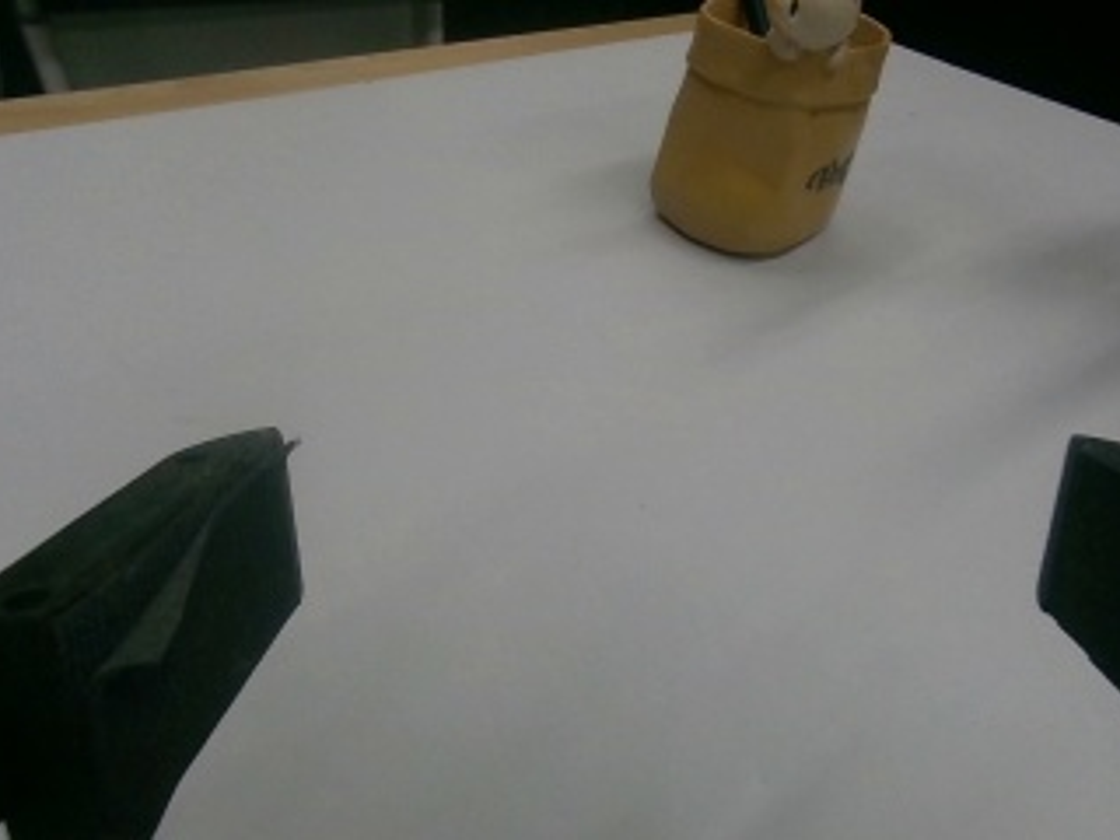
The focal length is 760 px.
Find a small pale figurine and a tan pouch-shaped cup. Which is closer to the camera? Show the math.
Small pale figurine: at (799, 36), depth ≈ 24.3 cm
Tan pouch-shaped cup: at (764, 131), depth ≈ 27.0 cm
Comparison: 24.3 < 27.0
Closer: small pale figurine
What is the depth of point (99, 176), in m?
0.299
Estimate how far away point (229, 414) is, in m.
0.210
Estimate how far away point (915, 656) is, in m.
0.176
